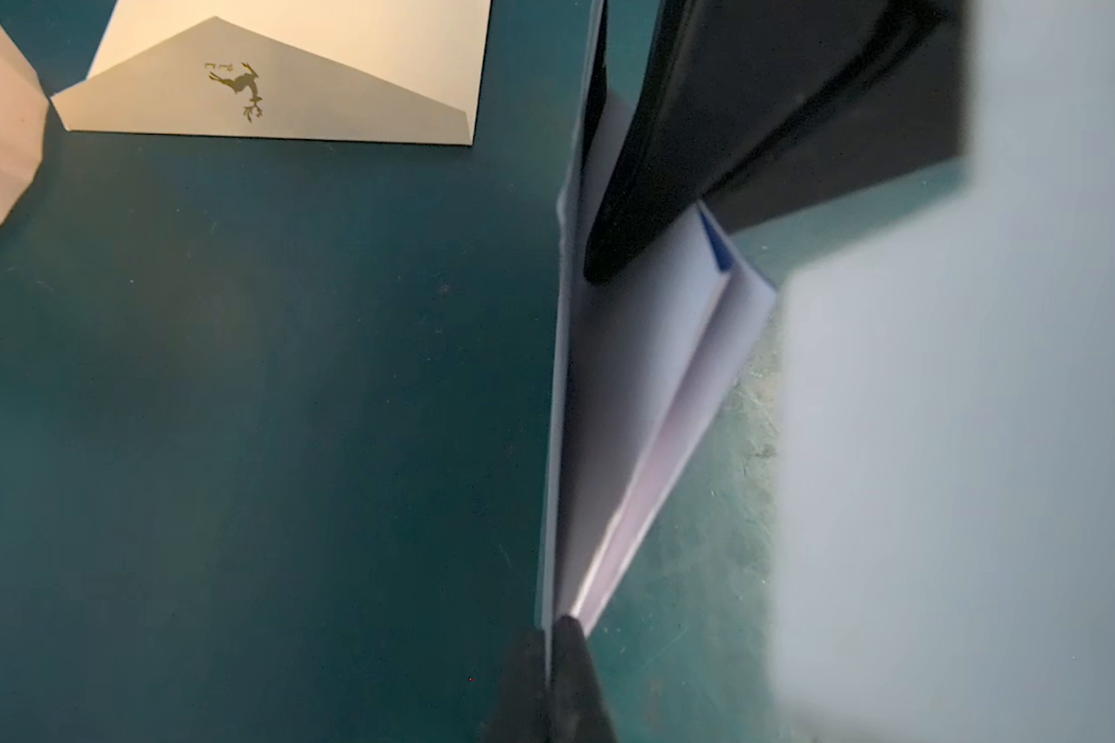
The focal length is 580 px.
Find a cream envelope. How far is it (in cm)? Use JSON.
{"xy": [237, 50], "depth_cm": 27.0}
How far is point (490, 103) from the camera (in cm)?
29.4
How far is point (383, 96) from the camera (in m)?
0.282
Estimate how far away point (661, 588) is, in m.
0.216
